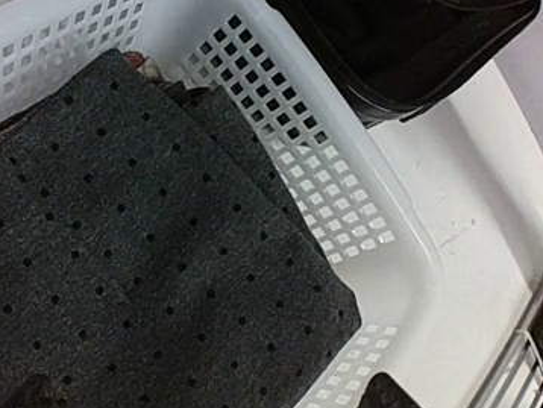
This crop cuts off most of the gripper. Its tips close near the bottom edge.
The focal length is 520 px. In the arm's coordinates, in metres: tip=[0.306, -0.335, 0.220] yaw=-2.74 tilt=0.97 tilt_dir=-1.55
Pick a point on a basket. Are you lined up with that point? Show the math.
Basket: at (173, 2)
Going straight down, the gripper lands at: (39, 369)
Gap right in the image ≈ 0.039 m
Gap up in the image ≈ 0.203 m
Image right, in the arm's axes = (cos(yaw), sin(yaw)) = (cos(-2.74), sin(-2.74)) = (-0.920, -0.391)
Image up, in the arm's axes = (-sin(yaw), cos(yaw)) = (0.391, -0.920)
Move = gap right × image right + gap up × image up = 0.039 × (-0.920, -0.391) + 0.203 × (0.391, -0.920) = (0.043, -0.202) m
Goal = tip + move = (0.306, -0.335) + (0.043, -0.202) = (0.349, -0.537) m
Distance to move = √(0.043² + (-0.202)²) = 0.207 m
Lined up (within 0.02 m)? 0.207 ≥ 0.02, so no
